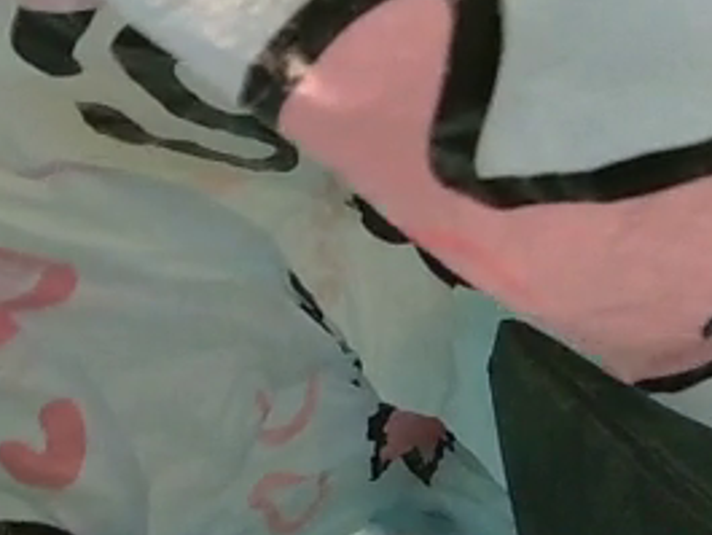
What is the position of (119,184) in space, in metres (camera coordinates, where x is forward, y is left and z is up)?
(0.099, 0.023, 0.008)

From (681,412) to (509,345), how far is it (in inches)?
0.98

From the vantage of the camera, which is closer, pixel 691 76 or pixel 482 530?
pixel 691 76

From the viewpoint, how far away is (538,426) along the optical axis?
11.4 centimetres

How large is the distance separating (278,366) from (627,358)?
0.04 metres

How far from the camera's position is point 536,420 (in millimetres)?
115

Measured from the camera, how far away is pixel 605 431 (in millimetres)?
101

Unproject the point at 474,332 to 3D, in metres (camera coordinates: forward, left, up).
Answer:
(0.127, -0.014, -0.008)

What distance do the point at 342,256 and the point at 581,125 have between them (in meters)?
0.04

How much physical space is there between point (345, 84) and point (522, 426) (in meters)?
0.06

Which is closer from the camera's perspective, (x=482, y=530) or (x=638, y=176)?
(x=638, y=176)

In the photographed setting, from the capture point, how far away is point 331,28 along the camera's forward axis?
7.7cm

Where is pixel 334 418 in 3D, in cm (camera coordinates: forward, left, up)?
(12.9, 0.3, -1.8)

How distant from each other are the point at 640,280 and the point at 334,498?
2.35 inches

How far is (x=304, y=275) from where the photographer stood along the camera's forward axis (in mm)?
116

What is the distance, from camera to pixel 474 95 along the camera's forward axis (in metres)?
0.08

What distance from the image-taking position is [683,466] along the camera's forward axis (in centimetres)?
9.3

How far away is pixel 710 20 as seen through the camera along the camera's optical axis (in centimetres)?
7.9

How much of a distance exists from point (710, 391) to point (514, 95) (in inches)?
1.55

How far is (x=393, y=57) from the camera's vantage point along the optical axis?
0.258 feet
